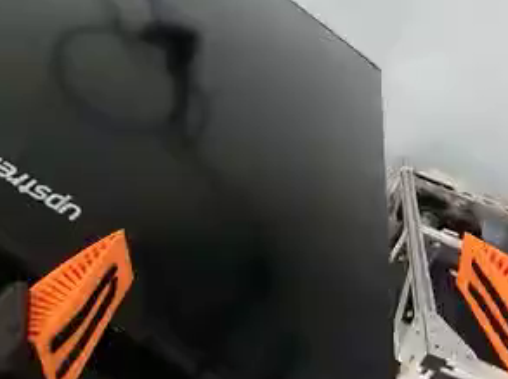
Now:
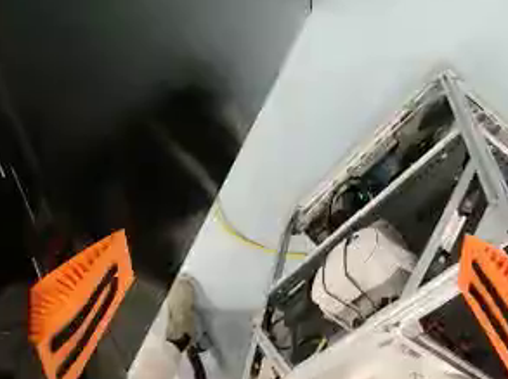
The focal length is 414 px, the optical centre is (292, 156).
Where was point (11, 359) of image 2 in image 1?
on the gripper
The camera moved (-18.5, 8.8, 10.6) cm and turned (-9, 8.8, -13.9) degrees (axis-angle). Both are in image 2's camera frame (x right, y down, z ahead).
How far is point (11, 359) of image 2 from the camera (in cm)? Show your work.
Match in image 1: it moves with the camera, so can't triangulate
Depth ≈ 10.9 cm
